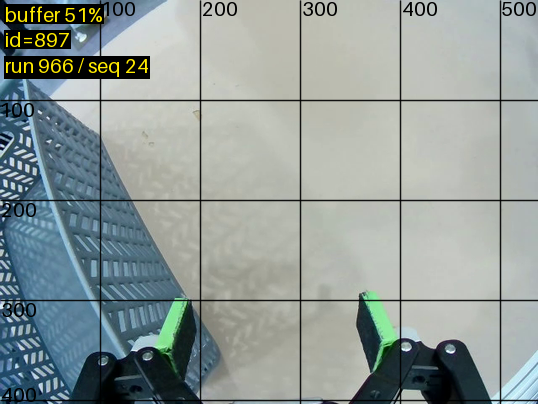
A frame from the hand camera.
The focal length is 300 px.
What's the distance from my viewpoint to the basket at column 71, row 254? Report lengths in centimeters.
13.7 centimetres.
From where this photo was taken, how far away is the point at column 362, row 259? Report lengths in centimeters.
23.8 centimetres.
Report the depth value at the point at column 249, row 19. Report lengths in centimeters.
29.4 centimetres.
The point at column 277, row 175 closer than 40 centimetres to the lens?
Yep.
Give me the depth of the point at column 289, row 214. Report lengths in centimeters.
25.2 centimetres.
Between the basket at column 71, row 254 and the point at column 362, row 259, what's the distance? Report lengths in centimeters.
20.8 centimetres.
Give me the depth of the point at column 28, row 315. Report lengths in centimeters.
26.4 centimetres.
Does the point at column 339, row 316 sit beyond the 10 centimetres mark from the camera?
Yep.
